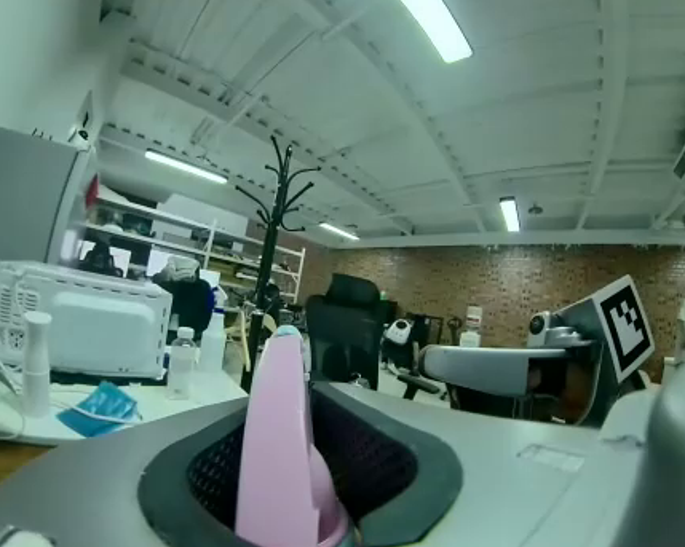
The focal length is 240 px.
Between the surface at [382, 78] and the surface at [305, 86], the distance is 72 centimetres.
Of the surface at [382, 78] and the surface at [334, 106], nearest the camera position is the surface at [382, 78].
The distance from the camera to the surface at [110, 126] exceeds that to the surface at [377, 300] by 57 centimetres.
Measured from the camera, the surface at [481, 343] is 400 centimetres away.
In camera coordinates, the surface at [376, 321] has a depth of 140 centimetres.
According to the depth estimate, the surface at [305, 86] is 177 centimetres from the camera.
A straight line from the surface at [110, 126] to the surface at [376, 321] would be 402 centimetres long.
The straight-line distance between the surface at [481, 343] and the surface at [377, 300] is 356 centimetres.
